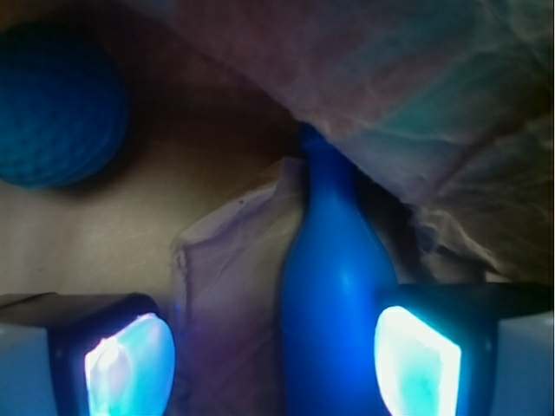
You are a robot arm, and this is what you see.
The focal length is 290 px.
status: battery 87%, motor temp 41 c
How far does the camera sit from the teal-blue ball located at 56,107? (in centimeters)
6.2 centimetres

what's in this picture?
a gripper's two glowing fingertips are over a blue bottle-shaped object, with a dimpled blue ball and some crumpled wrapping nearby.

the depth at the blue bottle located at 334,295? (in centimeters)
7.8 centimetres

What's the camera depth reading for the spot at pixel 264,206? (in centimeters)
9.3 centimetres

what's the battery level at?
87%

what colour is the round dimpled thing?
blue

